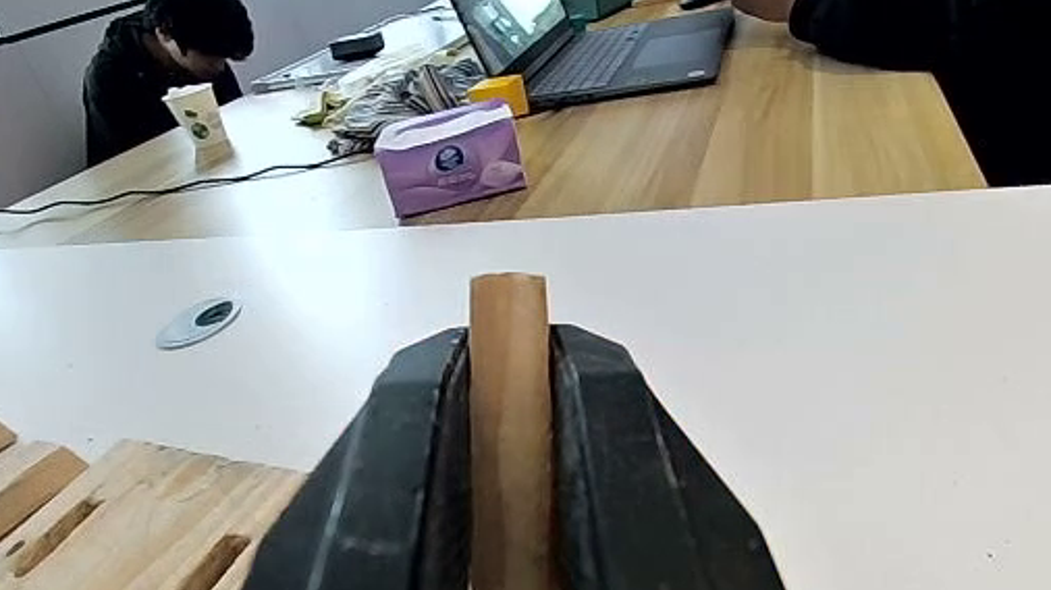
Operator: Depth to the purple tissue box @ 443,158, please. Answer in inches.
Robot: It's 21.3 in away.
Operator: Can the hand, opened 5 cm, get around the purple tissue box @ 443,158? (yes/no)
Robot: No
